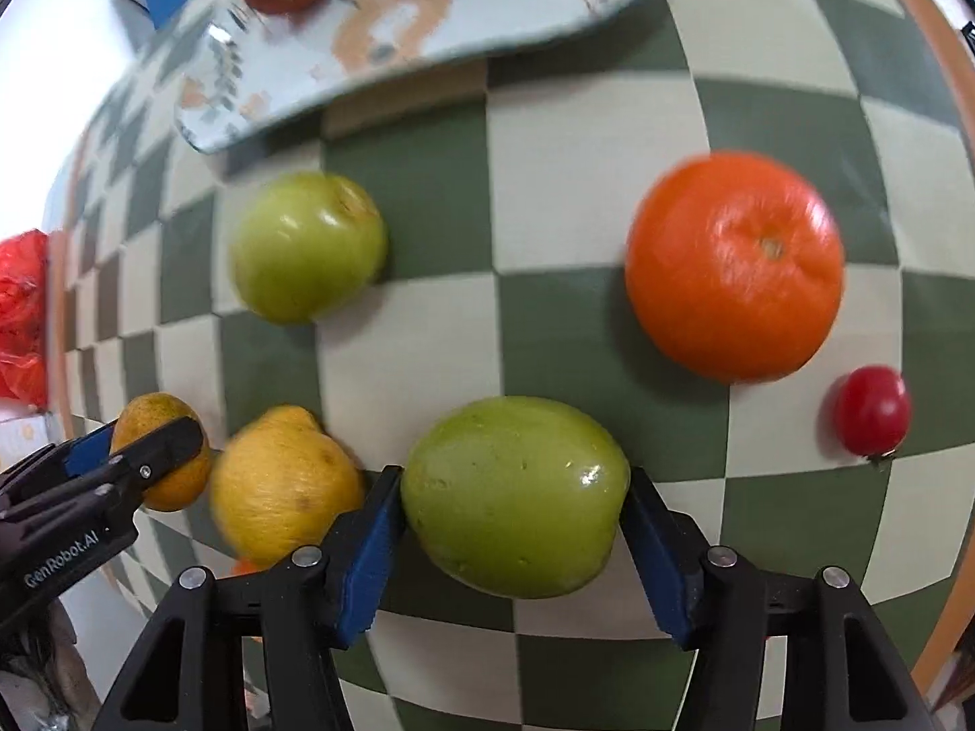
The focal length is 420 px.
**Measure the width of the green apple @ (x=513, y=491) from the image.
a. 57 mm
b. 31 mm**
a. 57 mm

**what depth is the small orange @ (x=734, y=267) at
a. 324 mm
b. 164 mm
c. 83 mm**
c. 83 mm

